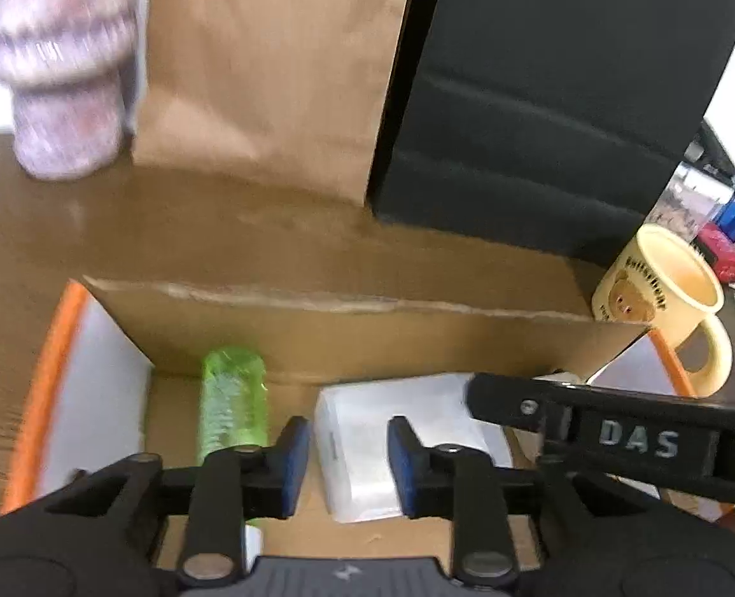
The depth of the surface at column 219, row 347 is 233mm.
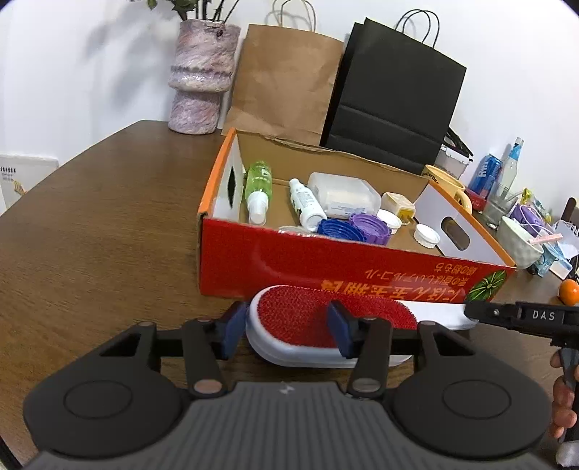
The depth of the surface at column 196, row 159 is 402mm.
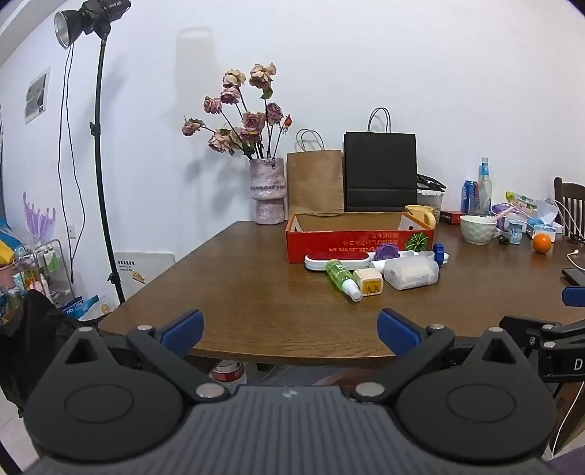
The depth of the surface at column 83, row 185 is 1196mm.
